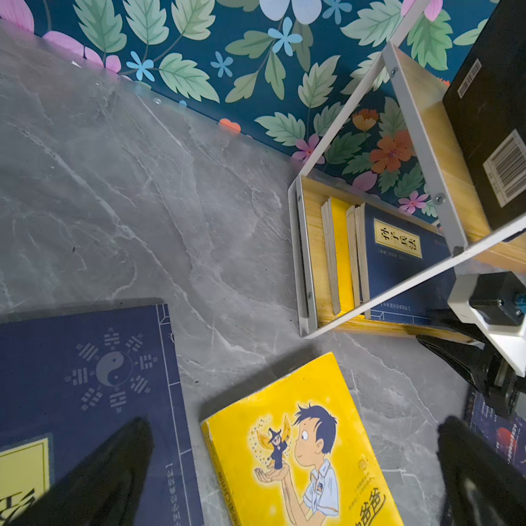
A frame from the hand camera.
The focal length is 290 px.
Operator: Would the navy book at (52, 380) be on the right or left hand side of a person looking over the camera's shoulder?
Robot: left
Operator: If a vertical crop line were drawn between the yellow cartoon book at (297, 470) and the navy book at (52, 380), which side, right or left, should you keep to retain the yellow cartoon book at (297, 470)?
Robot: right
